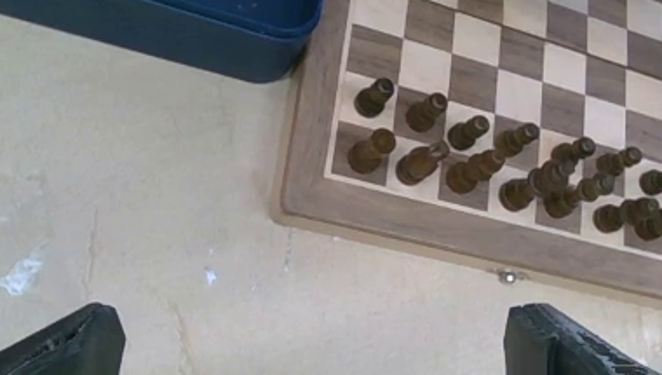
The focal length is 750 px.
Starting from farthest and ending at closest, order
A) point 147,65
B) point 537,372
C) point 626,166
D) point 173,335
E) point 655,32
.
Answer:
point 655,32, point 626,166, point 147,65, point 173,335, point 537,372

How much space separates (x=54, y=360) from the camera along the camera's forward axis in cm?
11.5

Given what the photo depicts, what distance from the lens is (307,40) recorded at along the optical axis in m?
0.405

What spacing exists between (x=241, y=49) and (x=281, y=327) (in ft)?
0.465

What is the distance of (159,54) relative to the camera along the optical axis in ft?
1.307

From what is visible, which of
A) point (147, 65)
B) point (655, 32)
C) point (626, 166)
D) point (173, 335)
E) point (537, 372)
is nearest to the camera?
point (537, 372)

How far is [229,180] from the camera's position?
0.397 m

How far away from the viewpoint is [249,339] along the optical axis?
0.377 metres

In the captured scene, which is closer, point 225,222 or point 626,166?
point 225,222

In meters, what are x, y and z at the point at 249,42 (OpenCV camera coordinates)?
(-0.040, -0.072, 0.374)

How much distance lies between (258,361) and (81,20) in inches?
7.53

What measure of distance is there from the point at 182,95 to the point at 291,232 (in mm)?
93

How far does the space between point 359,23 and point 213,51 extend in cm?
8.5

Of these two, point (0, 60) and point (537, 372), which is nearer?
point (537, 372)

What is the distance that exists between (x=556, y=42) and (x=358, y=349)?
0.226 metres

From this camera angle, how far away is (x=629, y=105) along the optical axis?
466 mm

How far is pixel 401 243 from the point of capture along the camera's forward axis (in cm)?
40.4

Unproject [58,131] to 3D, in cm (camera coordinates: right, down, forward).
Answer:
(-13.5, -2.7, 37.6)

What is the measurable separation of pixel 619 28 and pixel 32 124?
1.178ft

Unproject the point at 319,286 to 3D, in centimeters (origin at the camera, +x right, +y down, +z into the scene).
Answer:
(-0.6, 5.2, 39.6)

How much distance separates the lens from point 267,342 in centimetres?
38.0

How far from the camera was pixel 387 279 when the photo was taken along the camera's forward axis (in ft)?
1.343

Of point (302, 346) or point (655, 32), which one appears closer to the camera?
point (302, 346)
